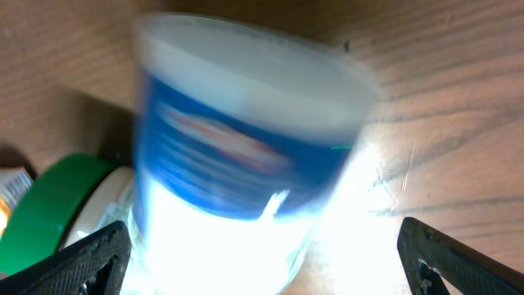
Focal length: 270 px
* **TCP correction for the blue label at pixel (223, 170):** 1.4 cm to the left, 2.0 cm up
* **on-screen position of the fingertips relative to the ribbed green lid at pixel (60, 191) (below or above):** below
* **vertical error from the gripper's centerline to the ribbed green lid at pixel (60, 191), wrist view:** 0.5 cm up
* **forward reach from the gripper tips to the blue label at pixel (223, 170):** 1.7 cm
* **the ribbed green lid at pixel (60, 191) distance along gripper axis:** 2.4 cm
